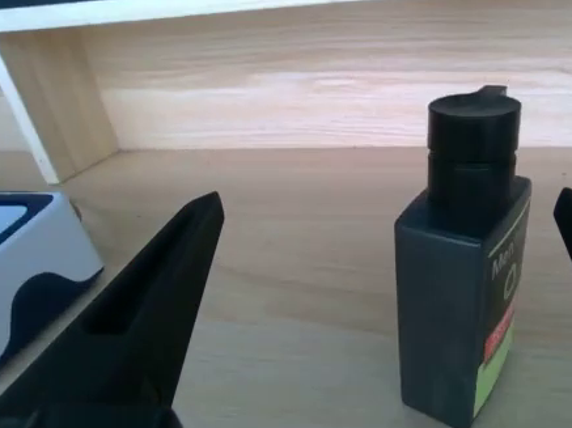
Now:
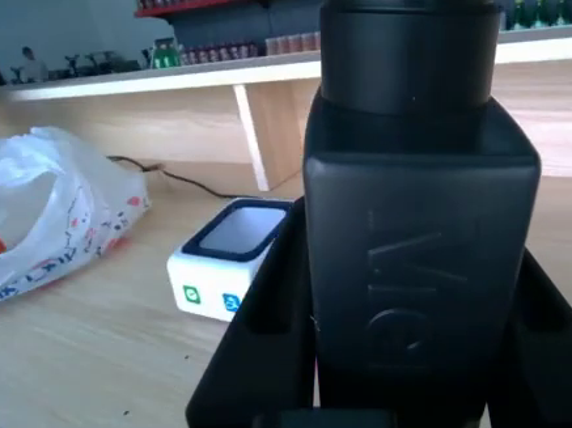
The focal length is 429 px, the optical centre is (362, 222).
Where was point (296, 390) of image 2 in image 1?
on the gripper
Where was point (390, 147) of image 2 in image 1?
on the gripper
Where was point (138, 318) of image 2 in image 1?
out of view
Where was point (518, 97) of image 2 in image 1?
[358, 56]
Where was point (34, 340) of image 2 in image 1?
out of view
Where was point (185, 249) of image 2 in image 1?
out of view
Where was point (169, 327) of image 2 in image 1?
out of view
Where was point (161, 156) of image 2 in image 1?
out of view
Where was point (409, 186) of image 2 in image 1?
moved
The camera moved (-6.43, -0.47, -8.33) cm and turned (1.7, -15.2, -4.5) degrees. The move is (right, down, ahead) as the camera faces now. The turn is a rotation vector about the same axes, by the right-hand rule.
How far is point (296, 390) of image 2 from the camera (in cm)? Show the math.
In image 1: it moves with the camera, so can't triangulate
Depth ≈ 6.9 cm
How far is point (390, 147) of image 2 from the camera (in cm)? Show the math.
In image 1: it moves with the camera, so can't triangulate
Depth ≈ 6.5 cm
